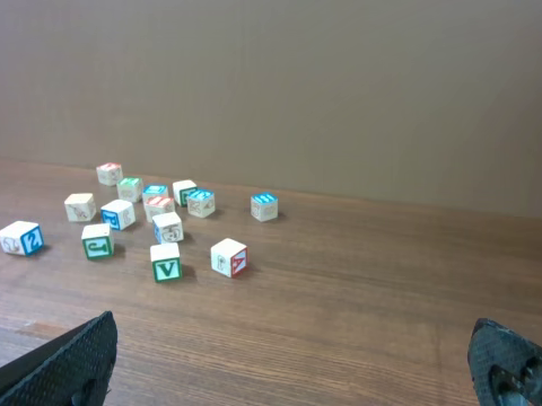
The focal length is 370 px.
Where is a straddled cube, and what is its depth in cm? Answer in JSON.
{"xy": [97, 241], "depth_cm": 42.8}
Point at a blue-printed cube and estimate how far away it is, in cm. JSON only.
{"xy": [19, 237], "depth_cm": 42.4}
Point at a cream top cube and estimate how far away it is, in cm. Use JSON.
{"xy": [163, 252], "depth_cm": 39.9}
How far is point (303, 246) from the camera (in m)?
0.472
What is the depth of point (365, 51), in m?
0.518
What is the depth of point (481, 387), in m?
0.089
